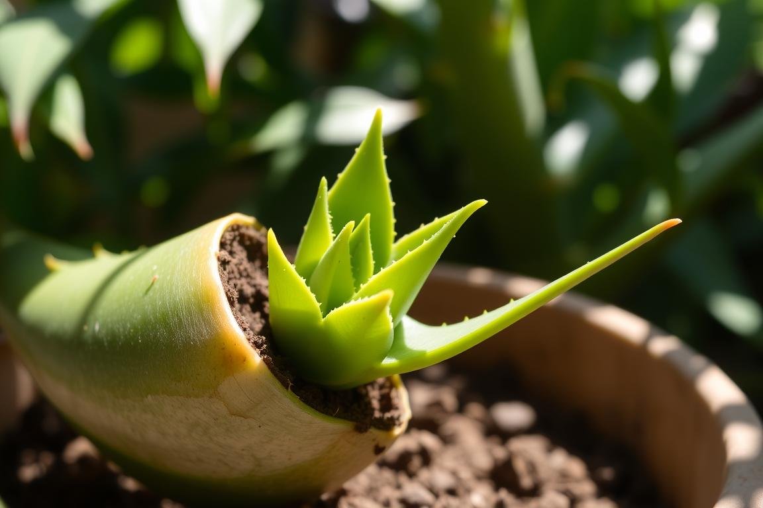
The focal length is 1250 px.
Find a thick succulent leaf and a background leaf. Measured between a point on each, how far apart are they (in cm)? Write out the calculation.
Thick succulent leaf: at (487, 323), depth ≈ 37.1 cm
Background leaf: at (69, 115), depth ≈ 54.1 cm
Offset in the image plane ≈ 18.4 cm
Depth offset = 54.1 - 37.1 = 17.0 cm
Total distance = √(offset in the image plane² + depth offset²) = √(18.4² + 17.0²) = 25.1 cm
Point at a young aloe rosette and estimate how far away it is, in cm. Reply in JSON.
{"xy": [377, 282], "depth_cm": 39.9}
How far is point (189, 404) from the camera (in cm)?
39.5
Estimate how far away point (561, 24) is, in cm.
70.3
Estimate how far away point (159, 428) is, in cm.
41.0
